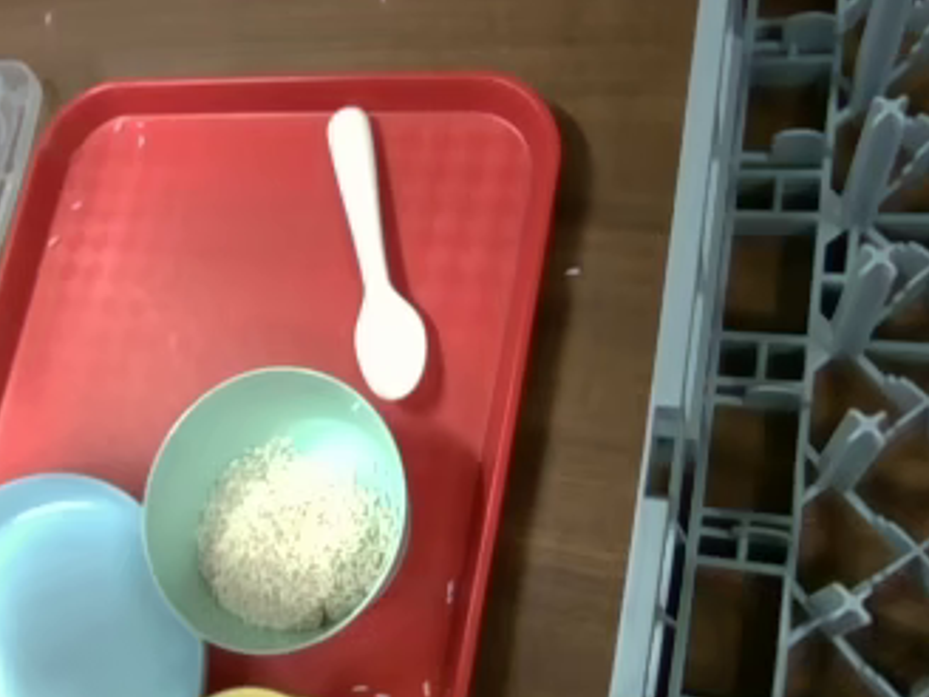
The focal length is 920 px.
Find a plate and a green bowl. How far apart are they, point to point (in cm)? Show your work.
Plate: pixel (43, 655), depth ≈ 44.8 cm
Green bowl: pixel (270, 403), depth ≈ 40.6 cm
Gap in the image plane ≈ 16.8 cm
Depth gap = 44.8 - 40.6 = 4.2 cm
Distance = sqrt(gap in the image plane^2 + depth gap^2) = sqrt(16.8^2 + 4.2^2) = 17.3 cm
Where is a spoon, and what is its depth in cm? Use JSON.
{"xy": [389, 327], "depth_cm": 42.0}
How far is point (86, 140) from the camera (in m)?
0.525
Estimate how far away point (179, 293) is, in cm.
47.7
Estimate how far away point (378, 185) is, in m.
0.446
